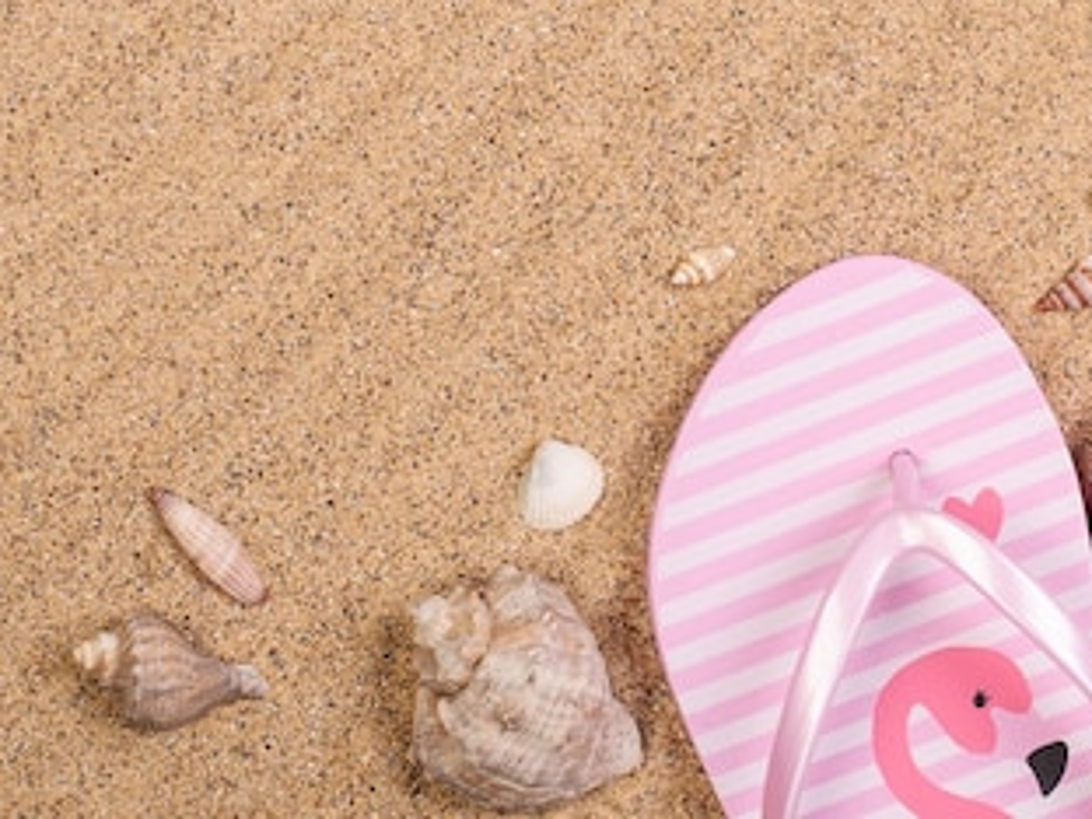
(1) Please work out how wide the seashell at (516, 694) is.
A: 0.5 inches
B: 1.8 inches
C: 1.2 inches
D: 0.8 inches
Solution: B
